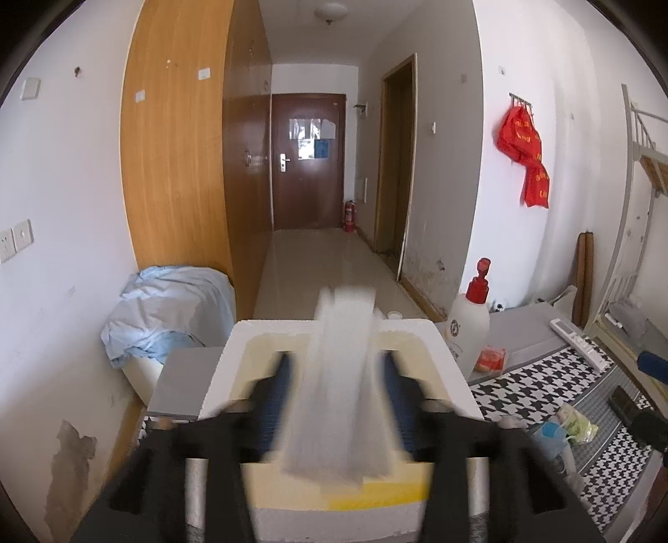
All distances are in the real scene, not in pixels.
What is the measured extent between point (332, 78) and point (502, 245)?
10.436 feet

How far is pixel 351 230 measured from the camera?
3.60 meters

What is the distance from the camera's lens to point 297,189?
3.42 meters

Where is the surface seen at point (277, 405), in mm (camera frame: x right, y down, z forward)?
(-20, 39, 79)

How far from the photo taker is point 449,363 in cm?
17.7

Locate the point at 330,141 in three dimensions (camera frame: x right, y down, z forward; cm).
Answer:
(-7.2, -207.7, 315.5)

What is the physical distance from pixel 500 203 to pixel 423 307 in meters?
0.96

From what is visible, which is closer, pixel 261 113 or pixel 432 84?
pixel 432 84

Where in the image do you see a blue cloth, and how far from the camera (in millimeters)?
(166, 309), 895 millimeters

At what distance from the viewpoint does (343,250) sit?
2.95 meters

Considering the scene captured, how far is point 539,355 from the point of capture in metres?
0.38

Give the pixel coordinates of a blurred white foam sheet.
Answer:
[338, 384]

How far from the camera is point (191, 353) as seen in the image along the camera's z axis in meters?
0.40

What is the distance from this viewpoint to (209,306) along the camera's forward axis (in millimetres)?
1024

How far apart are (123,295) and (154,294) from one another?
0.641ft

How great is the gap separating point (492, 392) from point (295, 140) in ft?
11.87

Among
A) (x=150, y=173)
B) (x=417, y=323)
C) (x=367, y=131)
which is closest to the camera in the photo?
(x=417, y=323)

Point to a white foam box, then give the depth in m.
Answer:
(442,354), 0.186 m

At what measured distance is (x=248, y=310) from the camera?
1.64m

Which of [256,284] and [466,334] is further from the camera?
[256,284]
